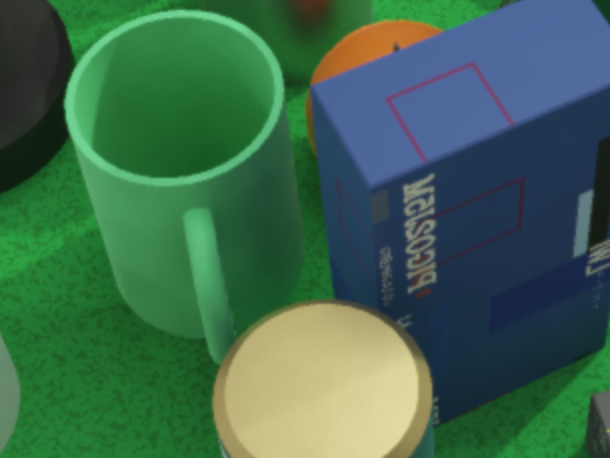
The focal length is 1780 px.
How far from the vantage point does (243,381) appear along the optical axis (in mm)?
539

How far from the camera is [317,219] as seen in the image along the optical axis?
712 mm

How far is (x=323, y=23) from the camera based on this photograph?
718mm

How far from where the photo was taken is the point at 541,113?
0.52 meters

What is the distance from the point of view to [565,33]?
0.53 m
